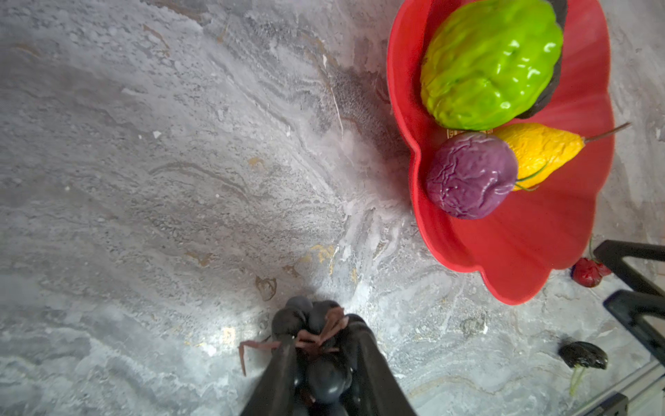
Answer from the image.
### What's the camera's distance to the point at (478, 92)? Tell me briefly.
Somewhere near 14.0 centimetres.

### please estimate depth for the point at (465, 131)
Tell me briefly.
Around 16.9 centimetres.

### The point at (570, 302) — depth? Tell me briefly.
30.5 centimetres, roughly.

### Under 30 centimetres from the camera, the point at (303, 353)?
yes

